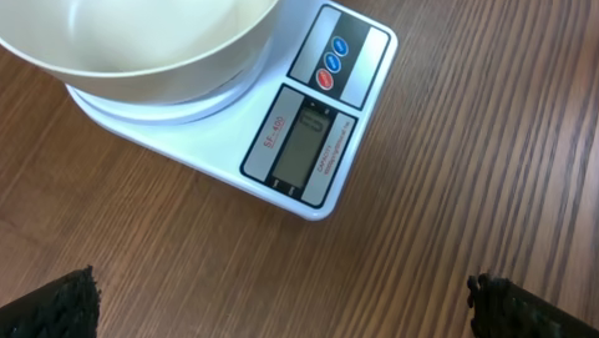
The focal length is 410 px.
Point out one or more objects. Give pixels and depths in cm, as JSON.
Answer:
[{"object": "round buttons", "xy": [334, 61], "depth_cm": 27.6}, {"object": "scale", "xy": [268, 170], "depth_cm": 24.9}]

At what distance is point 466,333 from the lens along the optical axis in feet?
0.807

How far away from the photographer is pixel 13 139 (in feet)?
0.881

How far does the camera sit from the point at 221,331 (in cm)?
24.0

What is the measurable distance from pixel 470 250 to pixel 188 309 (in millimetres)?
179

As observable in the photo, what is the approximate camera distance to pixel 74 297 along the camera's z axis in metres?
0.086

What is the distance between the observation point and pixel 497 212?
0.270 metres

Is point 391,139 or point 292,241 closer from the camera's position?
point 292,241

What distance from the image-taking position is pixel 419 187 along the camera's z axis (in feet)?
0.894

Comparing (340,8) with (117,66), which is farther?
(340,8)

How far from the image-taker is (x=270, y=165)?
25.0 centimetres

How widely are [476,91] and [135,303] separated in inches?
10.73

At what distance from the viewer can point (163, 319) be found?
0.240 meters

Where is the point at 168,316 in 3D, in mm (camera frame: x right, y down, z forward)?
(-77, 87, 240)

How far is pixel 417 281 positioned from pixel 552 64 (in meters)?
0.201

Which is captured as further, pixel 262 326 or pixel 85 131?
pixel 85 131

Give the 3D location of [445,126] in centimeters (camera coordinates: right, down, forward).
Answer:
(10.4, -3.0, 28.8)

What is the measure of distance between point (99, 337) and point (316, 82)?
8.03 inches
